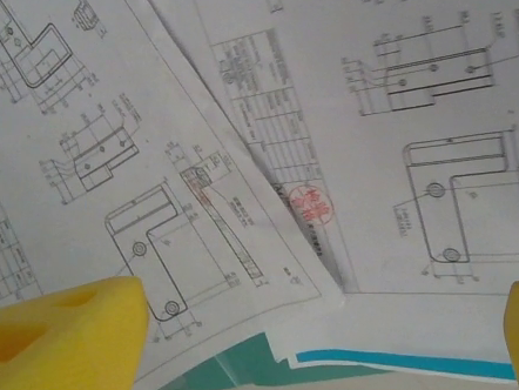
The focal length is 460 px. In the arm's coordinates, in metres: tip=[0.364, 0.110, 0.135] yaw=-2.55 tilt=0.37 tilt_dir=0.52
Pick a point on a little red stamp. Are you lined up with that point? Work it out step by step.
Little red stamp: at (310, 202)
Where the gripper would land: (428, 104)
Error right in the picture ≈ -0.055 m
Error up in the picture ≈ -0.062 m
Picture right, in the arm's axes = (cos(yaw), sin(yaw)) = (cos(-2.55), sin(-2.55)) = (-0.830, -0.558)
Picture up, in the arm's axes = (-sin(yaw), cos(yaw)) = (0.558, -0.830)
Move = error right * picture right + error up * picture up = -0.055 * (-0.830, -0.558) + (-0.062) * (0.558, -0.830) = (0.011, 0.082) m
Target = tip + move = (0.364, 0.110) + (0.011, 0.082) = (0.375, 0.192) m
Length of the move = sqrt(0.011^2 + 0.082^2) = 0.083 m
Lined up (within 0.02 m)? 0.083 >= 0.02, so no
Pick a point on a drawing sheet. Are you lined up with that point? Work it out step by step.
Drawing sheet: at (440, 41)
Where the gripper would land: (428, 104)
Error right in the picture ≈ 0.003 m
Error up in the picture ≈ 0.027 m
Picture right, in the arm's axes = (cos(yaw), sin(yaw)) = (cos(-2.55), sin(-2.55)) = (-0.830, -0.558)
Picture up, in the arm's axes = (-sin(yaw), cos(yaw)) = (0.558, -0.830)
Move = error right * picture right + error up * picture up = 0.003 * (-0.830, -0.558) + 0.027 * (0.558, -0.830) = (0.013, -0.024) m
Target = tip + move = (0.364, 0.110) + (0.013, -0.024) = (0.377, 0.086) m
Length of the move = sqrt(0.013^2 + (-0.024)^2) = 0.027 m
Lined up (within 0.02 m)? 0.027 >= 0.02, so no
